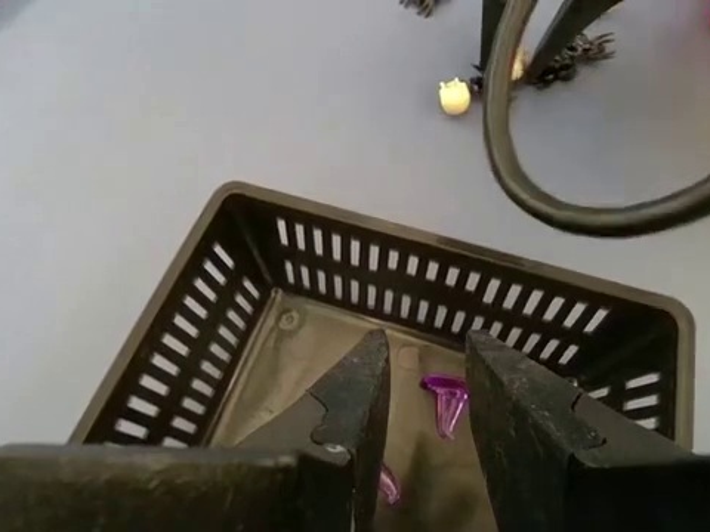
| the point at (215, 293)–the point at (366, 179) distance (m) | 0.10 |
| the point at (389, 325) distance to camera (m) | 0.19 |
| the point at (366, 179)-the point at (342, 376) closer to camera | point at (342, 376) |
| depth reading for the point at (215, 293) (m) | 0.17 |
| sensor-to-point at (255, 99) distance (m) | 0.26 |
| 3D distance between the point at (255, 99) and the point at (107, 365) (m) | 0.15 |
